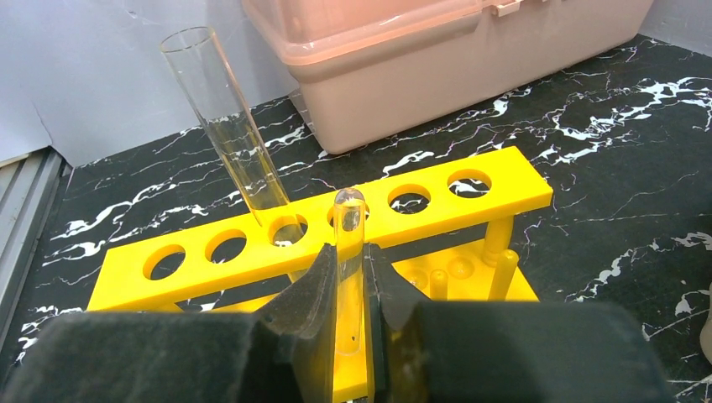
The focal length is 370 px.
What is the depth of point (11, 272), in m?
0.33
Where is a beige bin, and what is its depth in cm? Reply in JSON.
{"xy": [391, 62], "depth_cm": 30.4}
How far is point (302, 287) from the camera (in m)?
0.10
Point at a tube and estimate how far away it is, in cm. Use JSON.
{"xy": [191, 49], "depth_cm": 11.0}
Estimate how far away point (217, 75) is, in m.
0.12
